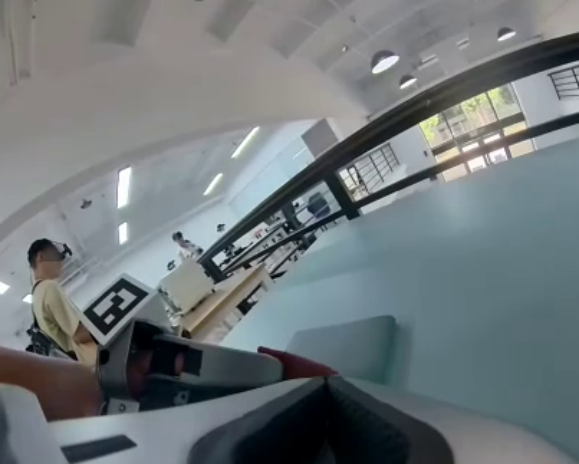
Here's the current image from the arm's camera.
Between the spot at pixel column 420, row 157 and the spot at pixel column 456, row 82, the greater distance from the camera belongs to the spot at pixel column 420, row 157.
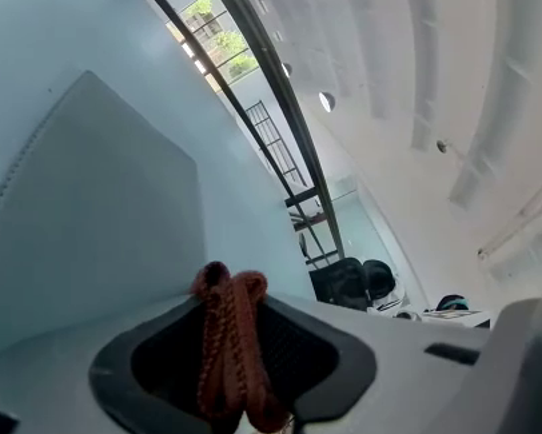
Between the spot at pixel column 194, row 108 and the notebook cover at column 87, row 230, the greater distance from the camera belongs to the spot at pixel column 194, row 108.
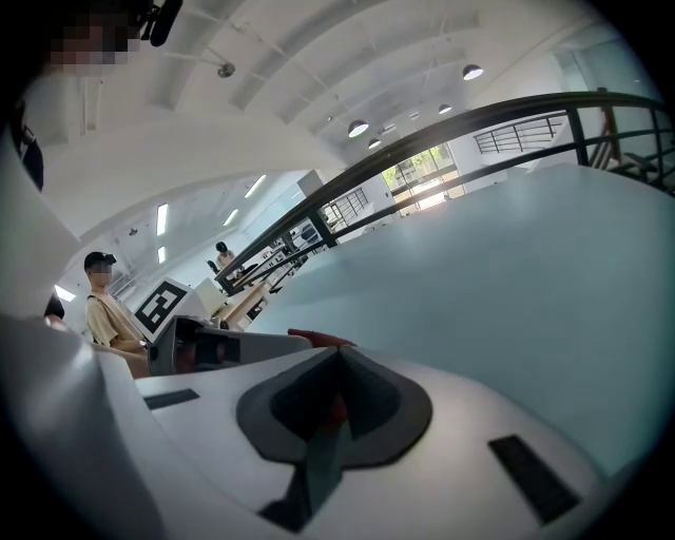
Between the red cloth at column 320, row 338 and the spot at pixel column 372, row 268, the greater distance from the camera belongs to the spot at pixel column 372, row 268.
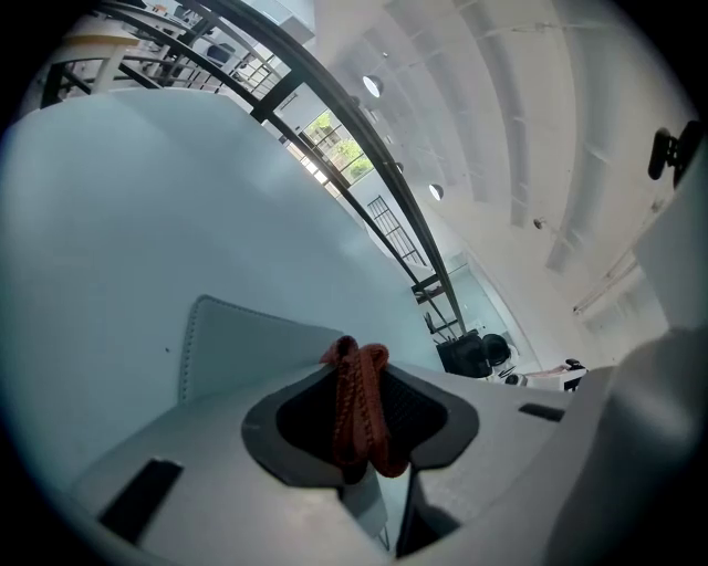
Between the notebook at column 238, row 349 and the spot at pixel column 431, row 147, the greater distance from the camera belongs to the spot at pixel column 431, row 147.
